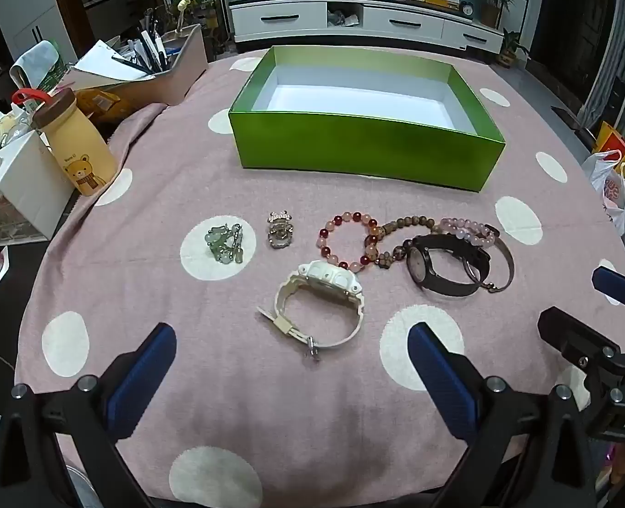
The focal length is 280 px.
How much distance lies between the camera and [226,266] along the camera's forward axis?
235 mm

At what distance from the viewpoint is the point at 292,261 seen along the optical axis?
239 millimetres

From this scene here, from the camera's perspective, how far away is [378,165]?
27.3 cm

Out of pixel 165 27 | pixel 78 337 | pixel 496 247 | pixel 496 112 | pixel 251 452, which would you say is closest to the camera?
pixel 251 452

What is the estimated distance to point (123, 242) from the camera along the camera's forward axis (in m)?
0.247

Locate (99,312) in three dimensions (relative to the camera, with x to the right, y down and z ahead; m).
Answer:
(-0.200, 0.059, 0.207)

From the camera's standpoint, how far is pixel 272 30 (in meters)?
1.360

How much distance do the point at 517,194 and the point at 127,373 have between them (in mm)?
400

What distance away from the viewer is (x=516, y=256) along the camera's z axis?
0.784ft

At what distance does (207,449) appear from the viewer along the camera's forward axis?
6.26 inches

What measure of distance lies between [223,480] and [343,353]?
135 mm

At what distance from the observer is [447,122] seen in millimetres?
346

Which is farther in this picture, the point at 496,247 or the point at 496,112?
the point at 496,112

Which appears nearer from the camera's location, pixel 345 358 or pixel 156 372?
pixel 156 372

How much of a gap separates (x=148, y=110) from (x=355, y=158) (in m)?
0.333

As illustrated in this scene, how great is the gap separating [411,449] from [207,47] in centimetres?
187.1

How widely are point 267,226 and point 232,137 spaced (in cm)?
15.3

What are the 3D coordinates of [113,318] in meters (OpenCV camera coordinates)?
(-0.180, 0.062, 0.206)

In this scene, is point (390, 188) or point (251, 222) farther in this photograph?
point (390, 188)

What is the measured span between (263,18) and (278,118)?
171.1 cm

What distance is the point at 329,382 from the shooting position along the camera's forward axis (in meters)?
0.189

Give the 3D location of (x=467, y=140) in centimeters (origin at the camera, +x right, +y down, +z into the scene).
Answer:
(14.9, -10.5, 22.3)

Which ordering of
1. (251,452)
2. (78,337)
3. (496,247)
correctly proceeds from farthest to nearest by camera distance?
(496,247) → (78,337) → (251,452)
